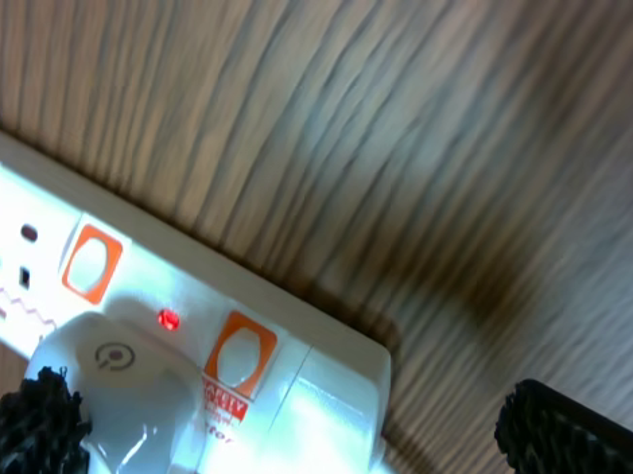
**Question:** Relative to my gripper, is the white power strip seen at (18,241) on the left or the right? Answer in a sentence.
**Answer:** In this image, the white power strip seen at (18,241) sits on the gripper's left.

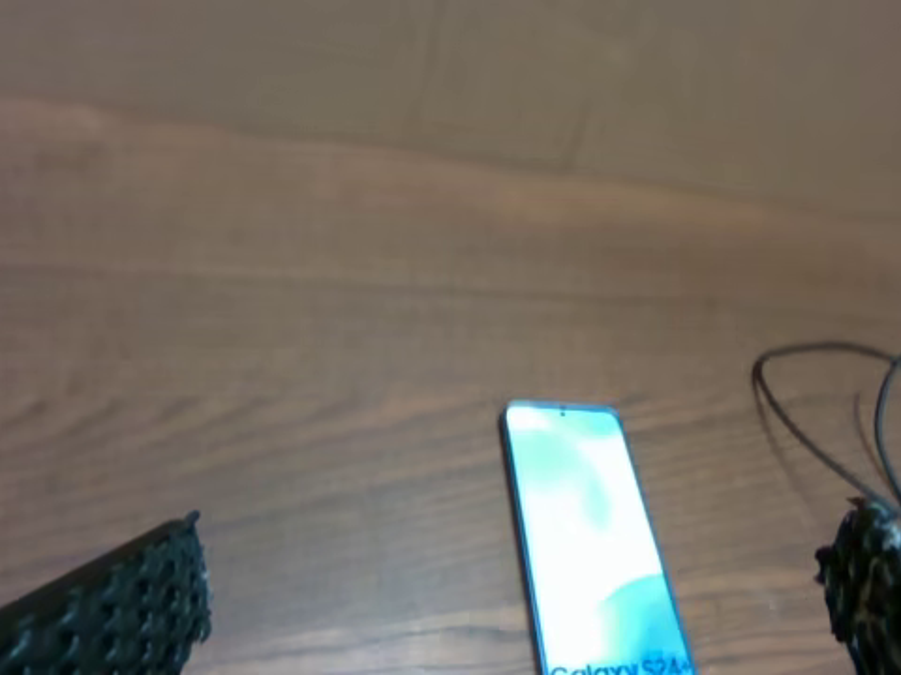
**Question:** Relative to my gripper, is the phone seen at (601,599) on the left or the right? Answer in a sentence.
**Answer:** In this image, the phone seen at (601,599) sits on the gripper's right.

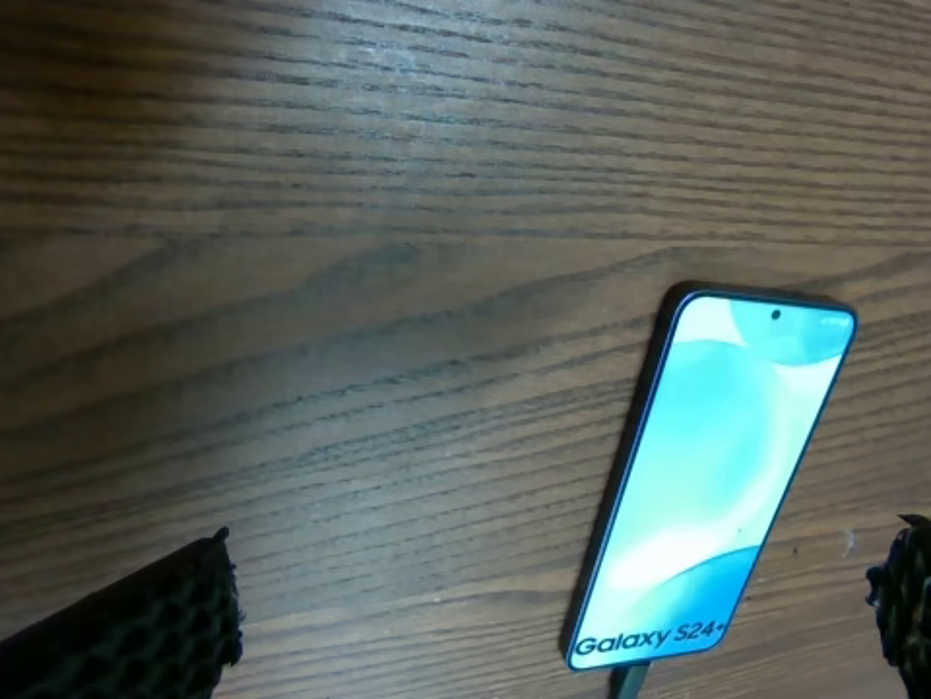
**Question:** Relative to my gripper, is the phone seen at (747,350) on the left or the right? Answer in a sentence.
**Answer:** In this image, the phone seen at (747,350) sits on the gripper's right.

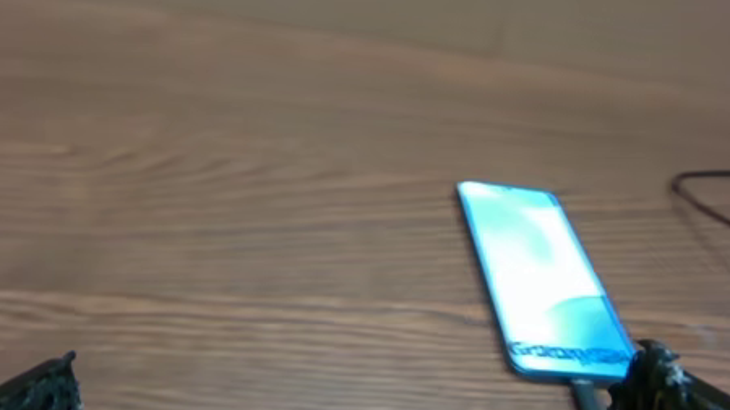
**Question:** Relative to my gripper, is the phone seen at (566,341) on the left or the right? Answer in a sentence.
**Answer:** In this image, the phone seen at (566,341) sits on the gripper's right.

